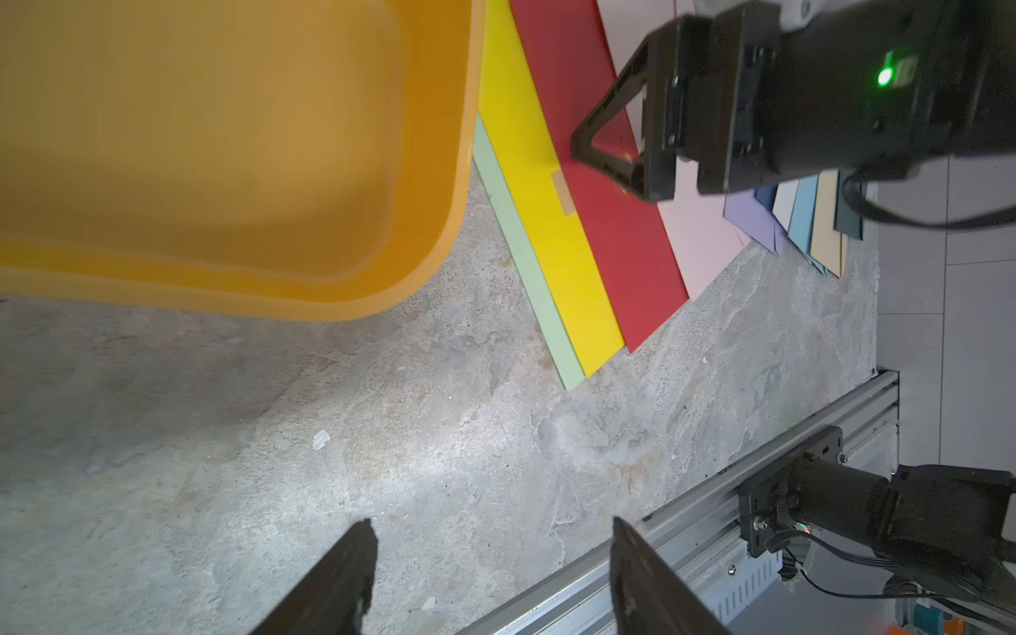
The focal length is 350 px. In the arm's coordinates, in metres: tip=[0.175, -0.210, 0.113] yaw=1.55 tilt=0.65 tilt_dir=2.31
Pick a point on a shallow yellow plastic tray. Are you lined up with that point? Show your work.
Shallow yellow plastic tray: pixel (234, 146)
Spot straight below the gripper: (399, 426)
Offset right in the picture: about -0.067 m
Offset up in the picture: about 0.120 m
Picture right, in the arm's axes = (cos(yaw), sin(yaw)) = (cos(1.55), sin(1.55)) = (0.021, 1.000)
Picture up, in the arm's axes = (-sin(yaw), cos(yaw)) = (-1.000, 0.021)
Move = offset right * picture right + offset up * picture up = -0.067 * (0.021, 1.000) + 0.120 * (-1.000, 0.021) = (-0.121, -0.064) m
Goal = tip + move = (0.175, -0.210) + (-0.121, -0.064) = (0.054, -0.274) m
Length of the move = sqrt((-0.121)^2 + (-0.064)^2) = 0.137 m
Lined up (within 0.02 m)? 0.137 >= 0.02, so no
